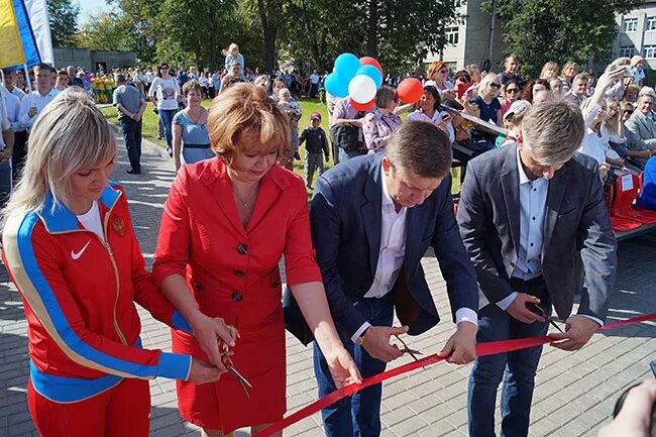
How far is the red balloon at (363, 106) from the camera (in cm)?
720.7
